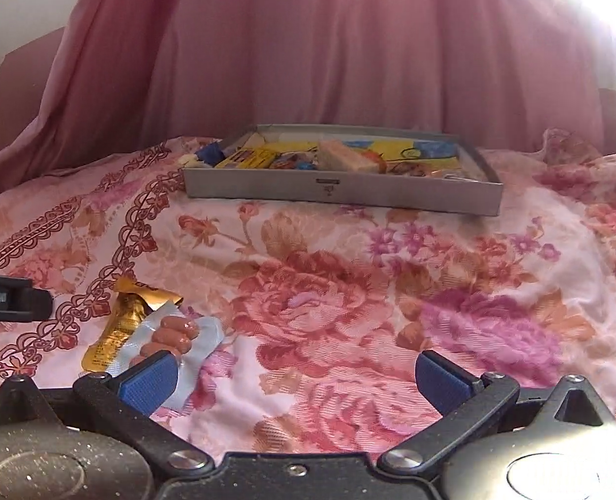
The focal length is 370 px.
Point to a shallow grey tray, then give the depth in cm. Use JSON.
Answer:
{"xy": [341, 186], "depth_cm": 36.8}

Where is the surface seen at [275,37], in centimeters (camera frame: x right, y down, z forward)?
(-6.3, -42.8, 64.8)

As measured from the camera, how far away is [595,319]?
0.862ft

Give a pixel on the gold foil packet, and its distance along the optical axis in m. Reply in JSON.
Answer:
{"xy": [120, 327], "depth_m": 0.257}

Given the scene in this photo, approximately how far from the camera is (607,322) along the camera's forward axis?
267 mm

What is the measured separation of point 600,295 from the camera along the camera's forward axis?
281 millimetres

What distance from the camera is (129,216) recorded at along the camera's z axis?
1.237 feet

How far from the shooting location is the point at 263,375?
0.777 feet

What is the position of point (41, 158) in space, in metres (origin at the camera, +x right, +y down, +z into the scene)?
(-0.516, -0.184, 0.559)

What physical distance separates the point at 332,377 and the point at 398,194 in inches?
7.89

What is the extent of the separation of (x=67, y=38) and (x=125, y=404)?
24.83 inches

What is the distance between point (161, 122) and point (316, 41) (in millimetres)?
353

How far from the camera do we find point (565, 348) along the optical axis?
0.783 ft

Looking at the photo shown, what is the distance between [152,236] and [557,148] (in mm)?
600

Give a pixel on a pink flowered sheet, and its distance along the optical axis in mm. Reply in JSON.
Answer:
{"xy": [341, 299], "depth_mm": 320}

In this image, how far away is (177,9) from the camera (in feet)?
1.743

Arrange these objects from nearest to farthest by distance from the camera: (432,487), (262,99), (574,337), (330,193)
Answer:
1. (432,487)
2. (574,337)
3. (330,193)
4. (262,99)

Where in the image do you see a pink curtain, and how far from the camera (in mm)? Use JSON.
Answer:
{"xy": [341, 25], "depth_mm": 601}

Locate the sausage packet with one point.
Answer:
(174, 342)

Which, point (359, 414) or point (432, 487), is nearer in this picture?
point (432, 487)

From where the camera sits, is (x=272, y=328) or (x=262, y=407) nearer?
(x=262, y=407)

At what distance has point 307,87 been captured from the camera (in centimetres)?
69.1
